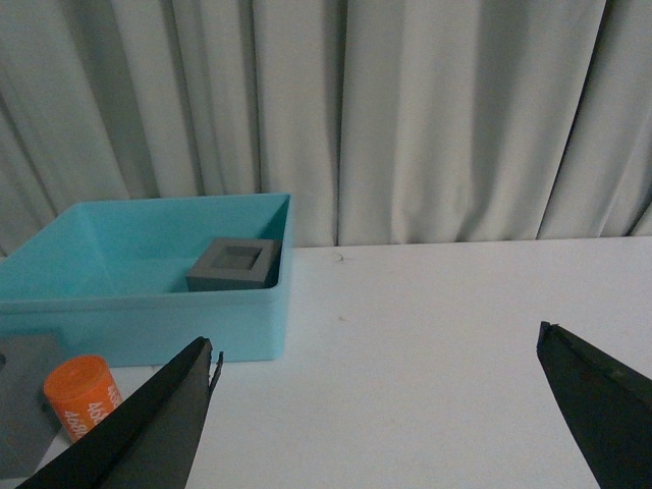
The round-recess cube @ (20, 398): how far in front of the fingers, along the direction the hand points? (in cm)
14.9 centimeters
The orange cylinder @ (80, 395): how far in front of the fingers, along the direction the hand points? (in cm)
14.1 centimeters
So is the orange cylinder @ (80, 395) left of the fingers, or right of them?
Left
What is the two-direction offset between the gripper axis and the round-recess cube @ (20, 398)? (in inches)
Left by 10.3 inches; down by 8.0 inches
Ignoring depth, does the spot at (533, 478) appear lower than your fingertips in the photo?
Yes
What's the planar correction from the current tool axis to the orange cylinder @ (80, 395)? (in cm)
Left by 20.3 centimeters; down by 19.0 centimeters
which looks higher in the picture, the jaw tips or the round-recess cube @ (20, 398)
The jaw tips
